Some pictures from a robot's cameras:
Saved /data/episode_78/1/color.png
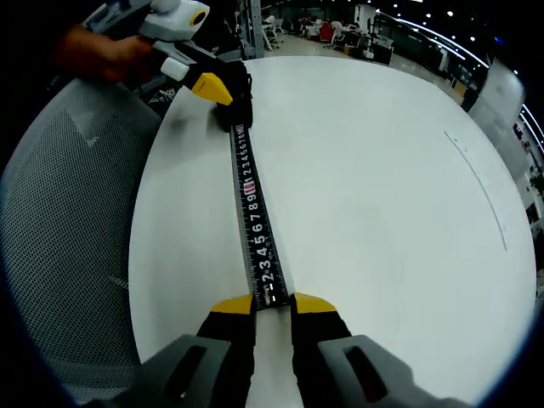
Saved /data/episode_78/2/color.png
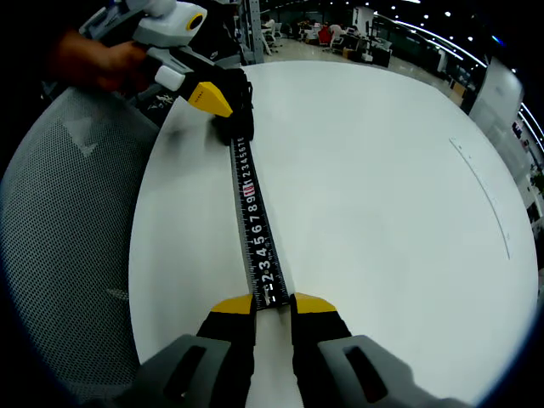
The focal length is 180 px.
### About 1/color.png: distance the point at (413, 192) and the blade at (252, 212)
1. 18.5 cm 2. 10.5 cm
1.

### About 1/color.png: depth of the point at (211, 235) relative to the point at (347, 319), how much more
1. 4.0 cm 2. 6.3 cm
1.

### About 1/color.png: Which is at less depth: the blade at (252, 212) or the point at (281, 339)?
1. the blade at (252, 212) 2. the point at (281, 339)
2.

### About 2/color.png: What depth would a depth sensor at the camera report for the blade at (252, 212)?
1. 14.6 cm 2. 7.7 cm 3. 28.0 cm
1.

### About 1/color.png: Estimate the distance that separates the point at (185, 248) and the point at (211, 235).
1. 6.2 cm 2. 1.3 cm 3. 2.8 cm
3.

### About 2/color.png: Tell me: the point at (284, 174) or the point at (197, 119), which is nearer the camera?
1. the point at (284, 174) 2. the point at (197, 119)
1.

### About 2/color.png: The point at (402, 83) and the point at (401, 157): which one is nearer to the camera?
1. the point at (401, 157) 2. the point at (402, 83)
1.

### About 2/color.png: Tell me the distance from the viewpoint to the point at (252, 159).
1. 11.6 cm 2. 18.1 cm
2.

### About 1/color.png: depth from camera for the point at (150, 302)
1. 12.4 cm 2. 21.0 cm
1.

